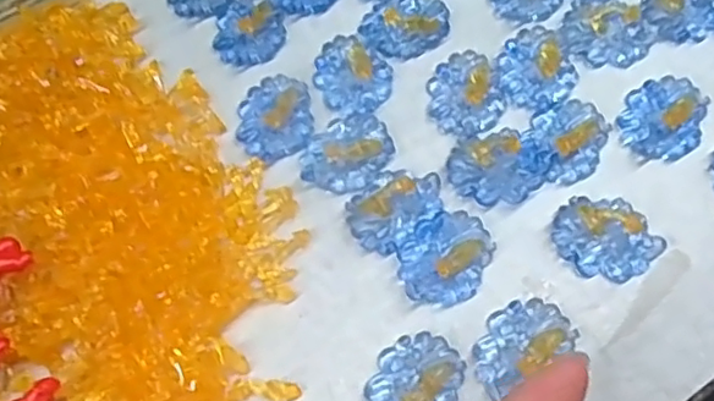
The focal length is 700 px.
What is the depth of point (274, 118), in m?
0.273
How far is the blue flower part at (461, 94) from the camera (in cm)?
27.7
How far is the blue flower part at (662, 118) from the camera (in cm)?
27.3
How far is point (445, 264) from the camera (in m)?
0.243
